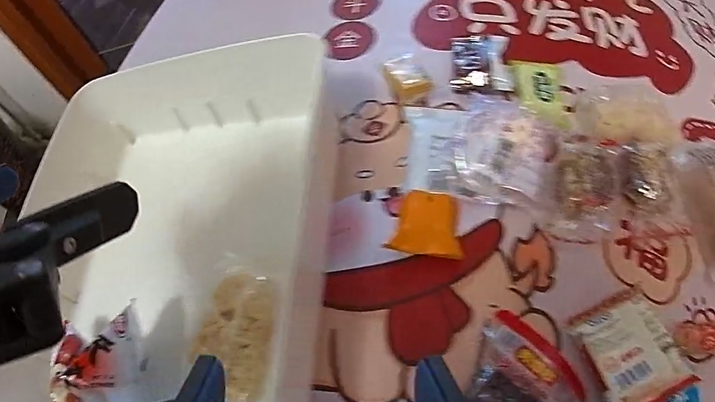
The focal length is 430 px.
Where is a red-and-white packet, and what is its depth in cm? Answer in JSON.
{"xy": [88, 366], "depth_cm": 24.0}
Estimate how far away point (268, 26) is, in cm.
43.1
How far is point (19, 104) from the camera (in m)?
1.149
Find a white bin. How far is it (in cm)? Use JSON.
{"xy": [304, 192], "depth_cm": 22.4}
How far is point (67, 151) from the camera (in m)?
0.326
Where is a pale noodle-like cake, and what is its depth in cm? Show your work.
Position in the image: (241, 325)
Endpoints: (228, 385), (241, 270)
Size in the image = √((241 − 228)² + (385 − 270)²) = 116 px
True size ≈ 7.6 cm
Distance from the camera = focal length × true size ÷ size in the image = 430 × 7.6 ÷ 116 = 28.2 cm
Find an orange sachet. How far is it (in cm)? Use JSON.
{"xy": [426, 227], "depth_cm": 27.4}
